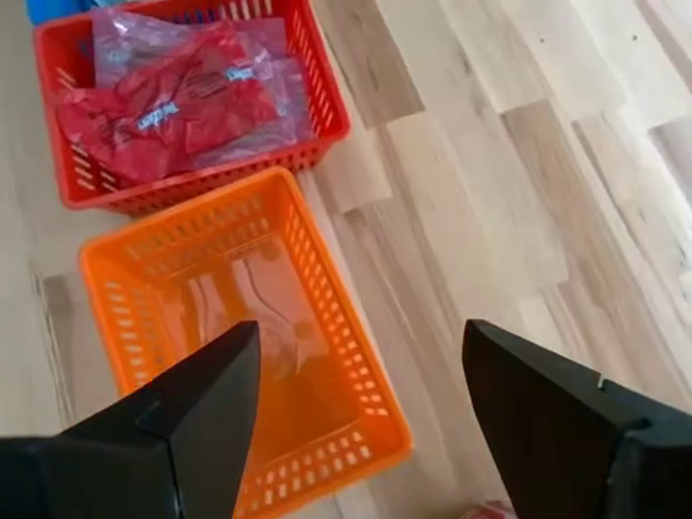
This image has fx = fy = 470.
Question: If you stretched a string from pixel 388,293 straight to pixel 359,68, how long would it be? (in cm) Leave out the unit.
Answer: 15.8

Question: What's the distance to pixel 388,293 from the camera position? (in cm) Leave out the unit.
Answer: 28.6

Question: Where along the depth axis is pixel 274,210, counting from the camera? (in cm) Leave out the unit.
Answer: 26.3

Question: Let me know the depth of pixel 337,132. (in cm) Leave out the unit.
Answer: 24.8

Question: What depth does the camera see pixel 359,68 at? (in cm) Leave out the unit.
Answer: 32.5

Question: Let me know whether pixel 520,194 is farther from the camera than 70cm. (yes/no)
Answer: no

